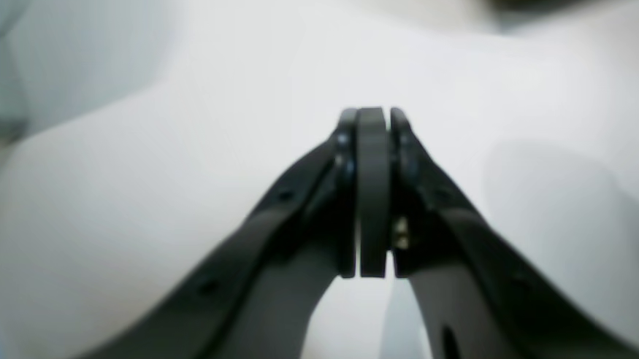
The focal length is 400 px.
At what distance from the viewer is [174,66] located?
252 millimetres

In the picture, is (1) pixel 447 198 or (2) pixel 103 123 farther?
(2) pixel 103 123

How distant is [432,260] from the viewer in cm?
8.3

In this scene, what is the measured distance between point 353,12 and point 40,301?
0.281 m

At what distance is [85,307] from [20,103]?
0.164 m

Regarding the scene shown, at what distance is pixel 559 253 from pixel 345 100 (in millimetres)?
117

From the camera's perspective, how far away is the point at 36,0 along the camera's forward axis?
31.7cm

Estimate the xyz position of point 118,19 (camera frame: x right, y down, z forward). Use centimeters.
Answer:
(-13.2, -10.8, 27.7)

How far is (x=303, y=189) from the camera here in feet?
0.286

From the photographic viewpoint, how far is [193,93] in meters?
0.243

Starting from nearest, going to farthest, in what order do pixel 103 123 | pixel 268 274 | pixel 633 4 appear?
pixel 268 274, pixel 633 4, pixel 103 123

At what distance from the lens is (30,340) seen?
0.299 metres

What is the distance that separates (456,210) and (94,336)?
266 millimetres

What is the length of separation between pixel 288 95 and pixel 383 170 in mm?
129

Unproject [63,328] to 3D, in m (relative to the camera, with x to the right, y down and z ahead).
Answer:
(-0.163, 0.095, 0.283)

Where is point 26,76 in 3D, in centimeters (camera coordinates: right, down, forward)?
(-21.6, -7.7, 31.9)

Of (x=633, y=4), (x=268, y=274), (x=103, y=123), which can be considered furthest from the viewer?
(x=103, y=123)

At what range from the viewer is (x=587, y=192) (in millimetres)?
142

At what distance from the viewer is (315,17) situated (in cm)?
20.5

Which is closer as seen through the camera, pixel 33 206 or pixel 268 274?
pixel 268 274

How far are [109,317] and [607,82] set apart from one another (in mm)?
293

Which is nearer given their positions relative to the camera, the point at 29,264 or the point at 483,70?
the point at 483,70

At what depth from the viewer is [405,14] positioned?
0.596ft
